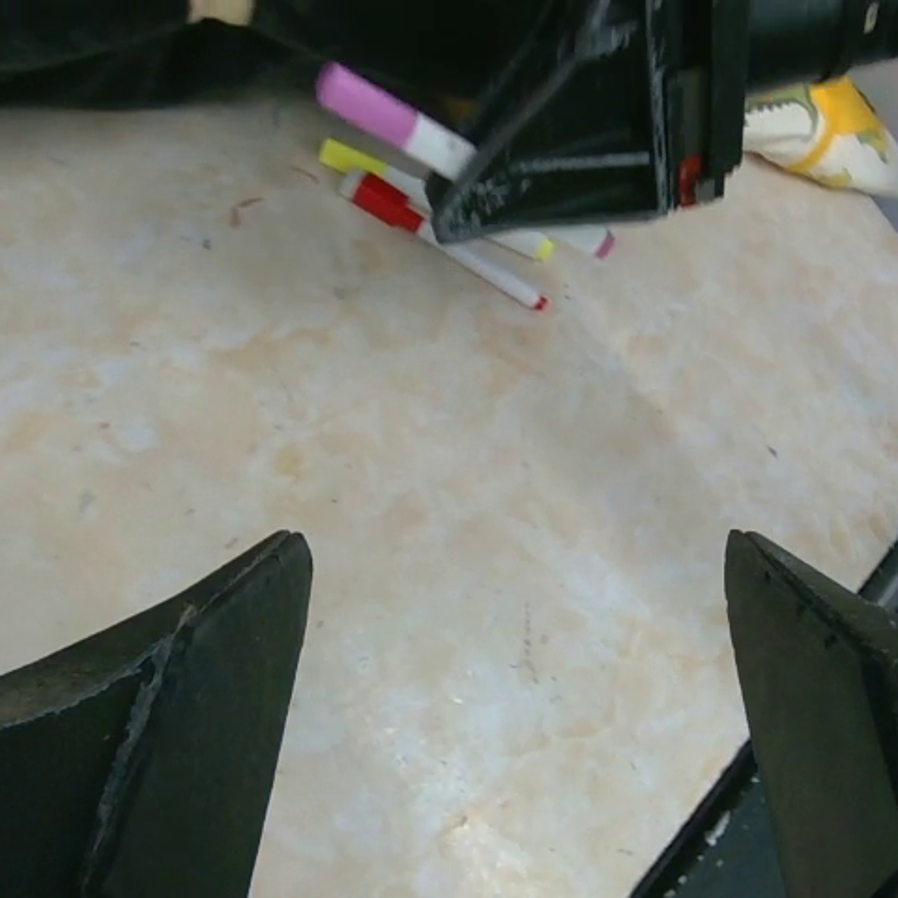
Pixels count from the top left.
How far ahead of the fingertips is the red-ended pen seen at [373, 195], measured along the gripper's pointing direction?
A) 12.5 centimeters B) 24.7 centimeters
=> B
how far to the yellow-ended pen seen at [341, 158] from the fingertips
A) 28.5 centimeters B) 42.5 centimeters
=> A
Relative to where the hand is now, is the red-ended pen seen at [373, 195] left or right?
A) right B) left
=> B
